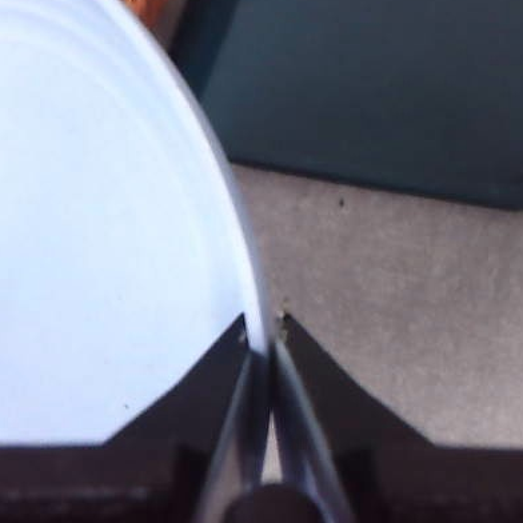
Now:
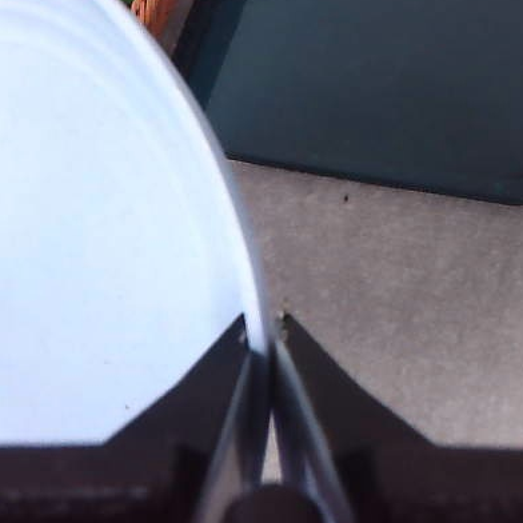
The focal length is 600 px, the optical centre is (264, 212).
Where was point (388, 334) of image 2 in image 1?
[384, 342]
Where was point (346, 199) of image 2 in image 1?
[341, 204]
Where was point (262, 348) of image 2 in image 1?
on the gripper
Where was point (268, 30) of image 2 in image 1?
[262, 29]
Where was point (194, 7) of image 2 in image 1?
[186, 5]
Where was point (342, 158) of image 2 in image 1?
[337, 161]
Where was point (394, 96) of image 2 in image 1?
[390, 99]
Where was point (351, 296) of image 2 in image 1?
[346, 303]
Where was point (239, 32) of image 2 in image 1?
[232, 32]
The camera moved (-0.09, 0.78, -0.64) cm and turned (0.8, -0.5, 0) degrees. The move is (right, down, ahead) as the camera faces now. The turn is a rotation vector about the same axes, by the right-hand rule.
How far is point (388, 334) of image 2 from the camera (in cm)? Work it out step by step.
Match in image 1: (384, 342)
Lens distortion: small
Corrected for the turn = (384, 342) rotated by (-0.8, 0.5, 0) degrees = (390, 351)
Disparity in y = 351 - 334 = 17 px
Pixels from centre = 351 - 212 = 139 px
Depth = (focal length × move down - pixels from centre × move ahead) / disparity = (600 × 0.78 - 139 × (-0.64)) / 17 = (468 - (-88.96)) / 17 = 556.96 / 17 = 32.8 cm
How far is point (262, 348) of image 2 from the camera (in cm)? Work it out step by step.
Match in image 1: it moves with the camera, so can't triangulate
Depth by eye ≈ 11.3 cm
